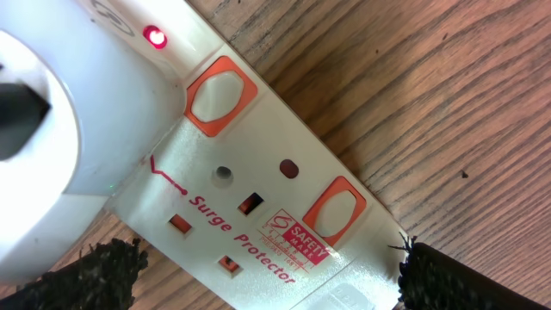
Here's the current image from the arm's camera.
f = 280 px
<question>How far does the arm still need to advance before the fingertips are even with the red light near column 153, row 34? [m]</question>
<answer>0.010 m</answer>
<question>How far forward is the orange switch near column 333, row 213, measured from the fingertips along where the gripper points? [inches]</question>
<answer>0.2 in</answer>
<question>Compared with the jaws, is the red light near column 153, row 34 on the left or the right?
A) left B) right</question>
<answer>A</answer>
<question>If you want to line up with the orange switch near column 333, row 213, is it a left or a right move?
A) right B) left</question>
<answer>A</answer>
